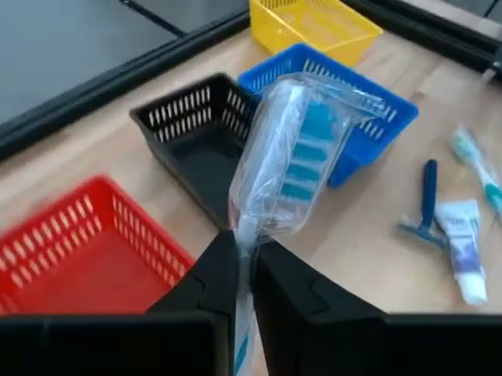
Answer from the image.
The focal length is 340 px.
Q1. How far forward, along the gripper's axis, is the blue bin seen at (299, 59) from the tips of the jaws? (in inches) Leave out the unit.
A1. 12.9

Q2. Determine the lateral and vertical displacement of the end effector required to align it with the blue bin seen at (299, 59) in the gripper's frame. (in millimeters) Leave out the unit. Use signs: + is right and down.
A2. (+90, -66)

